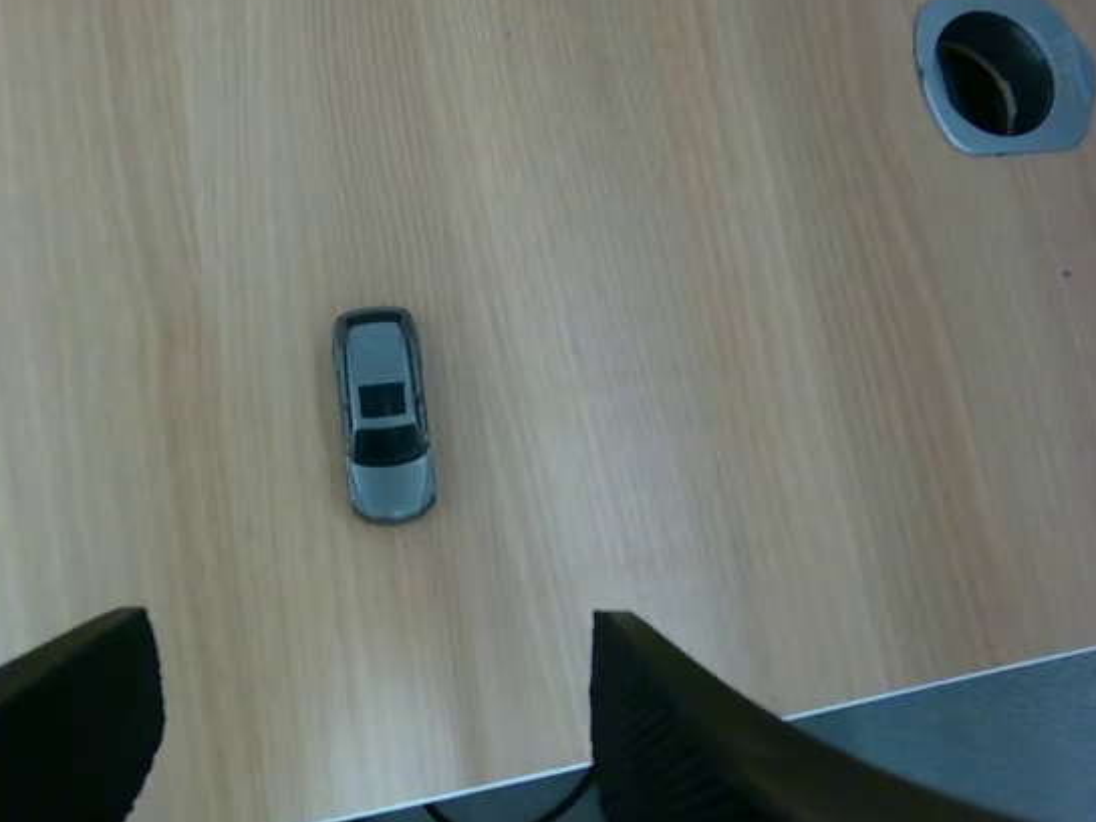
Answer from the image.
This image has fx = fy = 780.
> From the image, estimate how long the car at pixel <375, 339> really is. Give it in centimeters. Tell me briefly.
It's 7 centimetres long.
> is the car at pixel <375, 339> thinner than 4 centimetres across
yes
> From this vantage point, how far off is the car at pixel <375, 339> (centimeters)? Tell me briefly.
I'd estimate 24 centimetres.
